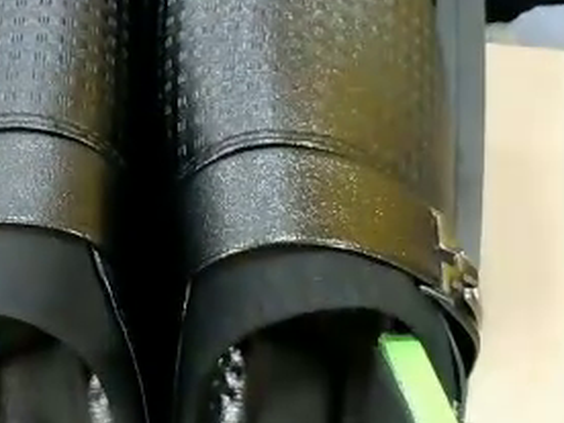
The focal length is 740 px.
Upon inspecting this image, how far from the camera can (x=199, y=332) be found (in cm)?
12.8

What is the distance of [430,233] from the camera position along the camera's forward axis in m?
0.14

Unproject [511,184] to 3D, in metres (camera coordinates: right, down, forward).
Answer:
(0.110, -0.011, 0.343)

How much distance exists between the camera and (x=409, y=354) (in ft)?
0.43

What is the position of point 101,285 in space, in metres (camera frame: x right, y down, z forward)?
(-0.032, 0.013, 0.129)

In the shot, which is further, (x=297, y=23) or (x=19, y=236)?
(x=297, y=23)

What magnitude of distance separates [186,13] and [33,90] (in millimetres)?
40

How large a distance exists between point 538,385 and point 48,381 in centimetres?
26.1

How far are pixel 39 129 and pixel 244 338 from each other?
0.06m

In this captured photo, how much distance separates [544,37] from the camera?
1.32m

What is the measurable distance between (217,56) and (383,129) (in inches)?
1.46

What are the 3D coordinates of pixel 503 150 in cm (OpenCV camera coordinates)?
(10.7, -2.8, 34.5)

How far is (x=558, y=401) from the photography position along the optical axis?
32.6cm

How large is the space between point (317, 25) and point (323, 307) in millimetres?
60

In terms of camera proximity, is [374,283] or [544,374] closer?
[374,283]

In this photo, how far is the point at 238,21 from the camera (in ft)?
0.50

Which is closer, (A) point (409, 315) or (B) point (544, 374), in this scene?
(A) point (409, 315)

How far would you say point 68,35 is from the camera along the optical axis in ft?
0.48

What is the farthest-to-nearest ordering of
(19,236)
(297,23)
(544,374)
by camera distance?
(544,374) > (297,23) > (19,236)

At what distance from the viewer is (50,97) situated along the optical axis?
0.14m

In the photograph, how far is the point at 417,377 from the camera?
12.7cm

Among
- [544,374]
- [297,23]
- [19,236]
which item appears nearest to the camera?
[19,236]
